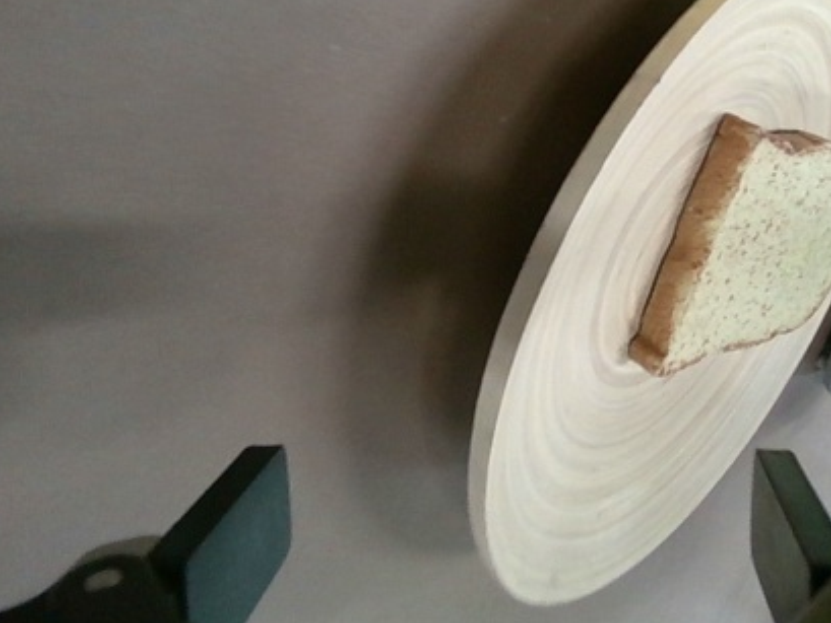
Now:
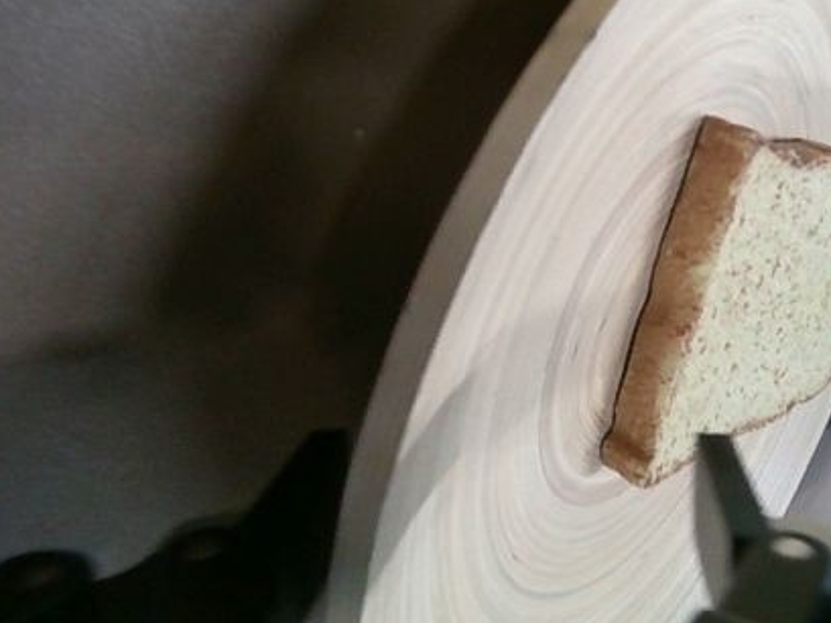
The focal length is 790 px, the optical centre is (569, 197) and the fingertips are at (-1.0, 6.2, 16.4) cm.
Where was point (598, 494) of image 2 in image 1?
[625, 380]
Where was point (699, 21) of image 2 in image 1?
[726, 51]
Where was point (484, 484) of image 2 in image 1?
[554, 359]
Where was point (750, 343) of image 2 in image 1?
[745, 282]
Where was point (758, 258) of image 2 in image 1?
[756, 218]
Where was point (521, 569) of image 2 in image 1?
[570, 421]
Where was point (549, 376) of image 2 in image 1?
[600, 289]
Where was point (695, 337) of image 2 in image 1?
[704, 271]
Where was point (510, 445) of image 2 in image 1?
[572, 333]
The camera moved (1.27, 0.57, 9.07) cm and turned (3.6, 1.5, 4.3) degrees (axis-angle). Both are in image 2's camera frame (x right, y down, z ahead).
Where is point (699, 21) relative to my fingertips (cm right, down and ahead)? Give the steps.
Same point in image 1: (726, 51)
Lens distortion: small
With the camera's turn undone = (726, 51) rotated by (-3.6, -1.5, -4.3) degrees = (694, 92)
Parallax in y = 92 - 21 = 71 px
Pixels from centre = 92 - 197 = -105 px
Depth = (focal length · move down - pixels from centre · move ahead) / parallax = (790 · 0.57 - (-105) · 9.07) / 71 = (450.3 - (-952.35)) / 71 = 1402.65 / 71 = 19.8 cm
Right of the camera = (x - centre x) · depth / focal length = (699 - 569) · 19.8 / 790 = 3.3 cm
Down from the camera = (y - centre y) · depth / focal length = (21 - 197) · 19.8 / 790 = -4.4 cm
Offset = (right, down, depth) - fingertips = (3.3, -4.4, 19.8) - (-1.0, 6.2, 16.4) = (4.3, -10.6, 3.4) cm
Is that point where the fingertips would close? no
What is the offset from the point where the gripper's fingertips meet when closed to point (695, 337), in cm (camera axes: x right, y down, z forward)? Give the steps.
Same point in image 1: (704, 271)
Lens distortion: small
With the camera's turn undone = (704, 271) rotated by (-3.6, -1.5, -4.3) degrees = (691, 311)
Parallax in y = 311 - 337 = -26 px
Pixels from centre = 311 - 197 = 114 px
Depth = (focal length · move down - pixels from centre · move ahead) / parallax = (790 · 0.57 - 114 · 9.07) / (-26) = (450.3 - 1033.98) / (-26) = -583.68 / (-26) = 22.4 cm
Right of the camera = (x - centre x) · depth / focal length = (695 - 569) · 22.4 / 790 = 3.6 cm
Down from the camera = (y - centre y) · depth / focal length = (337 - 197) · 22.4 / 790 = 4.0 cm
Offset = (right, down, depth) - fingertips = (3.6, 4.0, 22.4) - (-1.0, 6.2, 16.4) = (4.6, -2.2, 6.0) cm
Is that point where the fingertips would close? no
